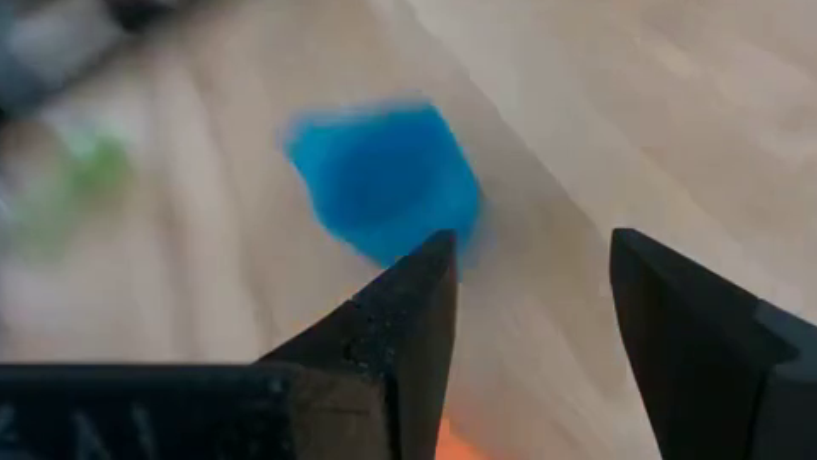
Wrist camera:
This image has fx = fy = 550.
Question: left or right of the gripper, the blue cup seen at (380, 162)? Tell me briefly.
Answer: Hmm, left.

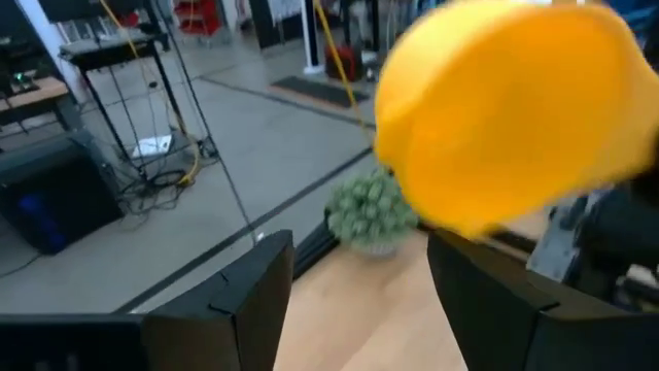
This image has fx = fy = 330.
Question: left or right of the gripper, the yellow scoop-like cup seen at (518, 97)? Tell me briefly.
Answer: Hmm, right.

